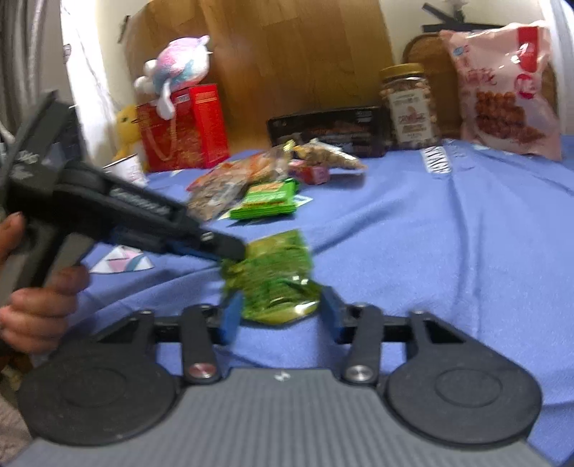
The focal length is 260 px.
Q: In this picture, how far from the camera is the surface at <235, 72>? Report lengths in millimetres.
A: 552 millimetres
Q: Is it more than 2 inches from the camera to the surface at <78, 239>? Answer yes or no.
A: yes
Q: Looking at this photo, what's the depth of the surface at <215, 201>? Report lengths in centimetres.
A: 31.0 centimetres
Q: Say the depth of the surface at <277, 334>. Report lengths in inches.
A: 5.5 inches
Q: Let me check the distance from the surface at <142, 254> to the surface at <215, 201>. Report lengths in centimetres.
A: 10.6 centimetres
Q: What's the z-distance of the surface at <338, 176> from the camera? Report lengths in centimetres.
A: 33.7 centimetres
